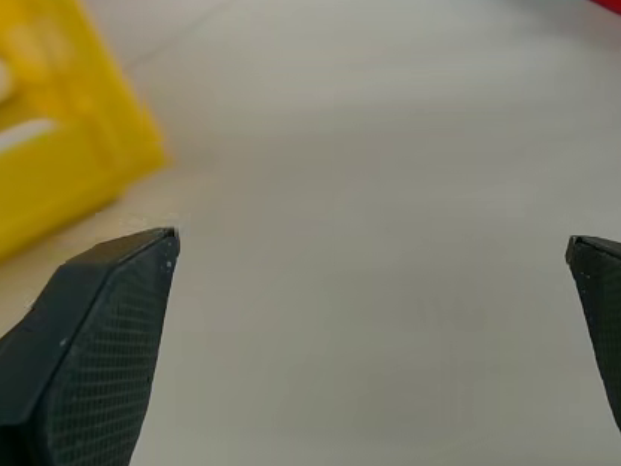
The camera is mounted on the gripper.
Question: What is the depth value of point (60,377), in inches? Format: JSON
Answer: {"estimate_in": 2.5}

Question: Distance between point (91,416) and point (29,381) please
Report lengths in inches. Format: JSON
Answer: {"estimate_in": 0.4}

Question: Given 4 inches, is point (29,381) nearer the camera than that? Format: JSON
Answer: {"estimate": true}

